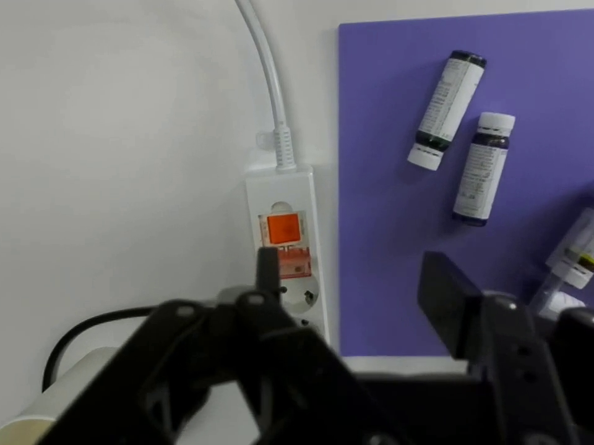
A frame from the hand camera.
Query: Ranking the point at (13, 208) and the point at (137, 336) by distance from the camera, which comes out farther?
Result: the point at (13, 208)
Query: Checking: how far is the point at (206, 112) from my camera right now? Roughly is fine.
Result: ~33 cm
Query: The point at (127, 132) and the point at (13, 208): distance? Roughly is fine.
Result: ~12 cm
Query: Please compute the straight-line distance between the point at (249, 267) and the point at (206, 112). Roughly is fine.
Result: ~13 cm
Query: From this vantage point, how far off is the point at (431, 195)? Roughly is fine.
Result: ~35 cm
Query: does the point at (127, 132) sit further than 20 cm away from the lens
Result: yes
